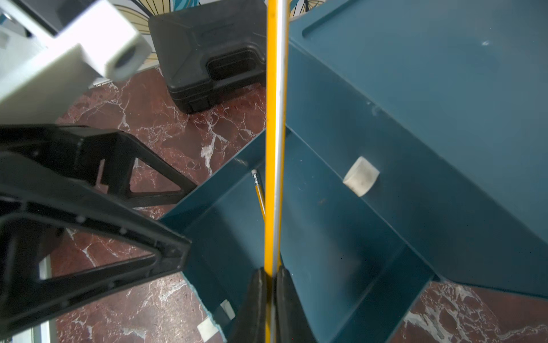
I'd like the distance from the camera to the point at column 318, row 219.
22.0 centimetres
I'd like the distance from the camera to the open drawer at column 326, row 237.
21.4 centimetres
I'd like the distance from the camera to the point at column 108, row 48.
10.0 centimetres
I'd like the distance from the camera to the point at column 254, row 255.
21.0 centimetres
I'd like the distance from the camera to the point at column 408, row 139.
9.7 centimetres
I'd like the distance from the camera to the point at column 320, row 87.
12.1 centimetres
